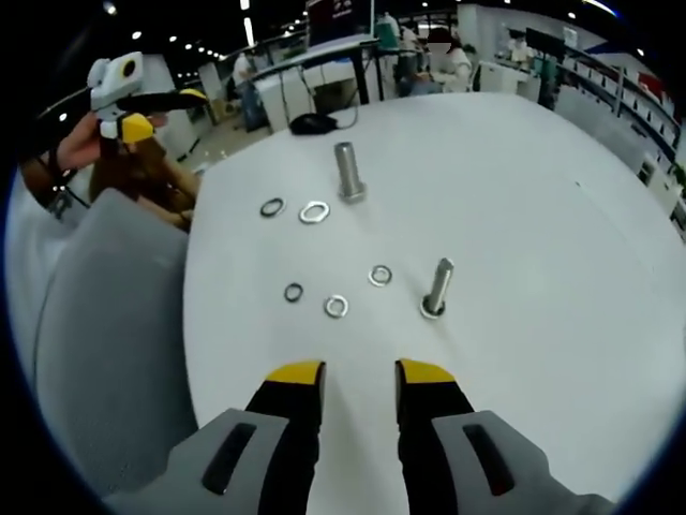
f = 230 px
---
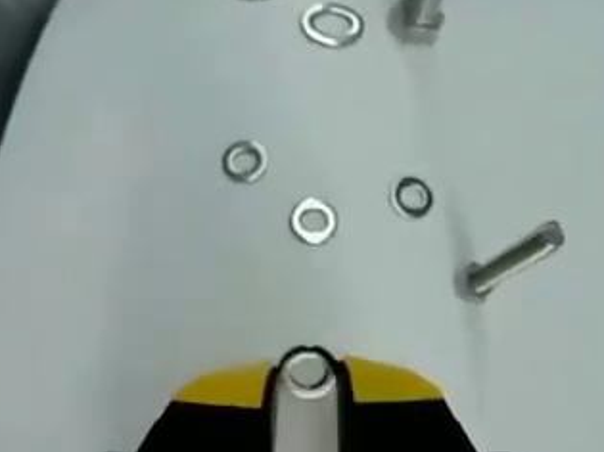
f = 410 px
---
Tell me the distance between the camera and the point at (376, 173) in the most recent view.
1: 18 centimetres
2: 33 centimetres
1
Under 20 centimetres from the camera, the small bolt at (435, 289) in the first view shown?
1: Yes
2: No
1
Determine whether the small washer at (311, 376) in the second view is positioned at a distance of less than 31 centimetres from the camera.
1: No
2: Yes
2
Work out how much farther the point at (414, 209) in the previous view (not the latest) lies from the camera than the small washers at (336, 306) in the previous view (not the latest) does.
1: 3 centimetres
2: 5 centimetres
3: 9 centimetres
2
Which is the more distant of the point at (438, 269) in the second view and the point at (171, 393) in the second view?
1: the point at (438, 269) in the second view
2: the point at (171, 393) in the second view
1
